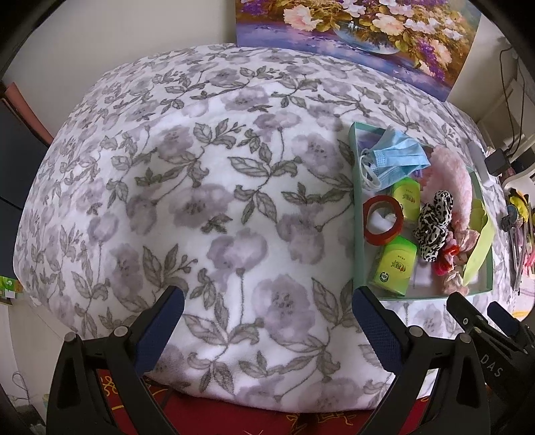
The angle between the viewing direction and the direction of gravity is 20°.
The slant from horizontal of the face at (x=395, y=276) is 1°.
